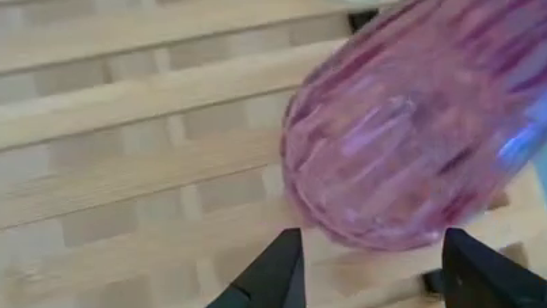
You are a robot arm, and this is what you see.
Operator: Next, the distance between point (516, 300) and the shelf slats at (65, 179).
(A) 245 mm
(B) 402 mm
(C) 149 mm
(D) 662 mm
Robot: C
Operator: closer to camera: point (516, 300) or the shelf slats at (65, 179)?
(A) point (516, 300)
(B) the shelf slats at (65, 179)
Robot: A
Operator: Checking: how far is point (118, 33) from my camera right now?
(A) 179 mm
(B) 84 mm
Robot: A
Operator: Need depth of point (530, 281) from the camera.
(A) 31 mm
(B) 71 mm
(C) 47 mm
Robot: B
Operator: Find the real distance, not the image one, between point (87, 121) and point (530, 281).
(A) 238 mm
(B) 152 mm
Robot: B
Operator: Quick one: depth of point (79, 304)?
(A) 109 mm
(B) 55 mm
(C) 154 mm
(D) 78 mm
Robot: C
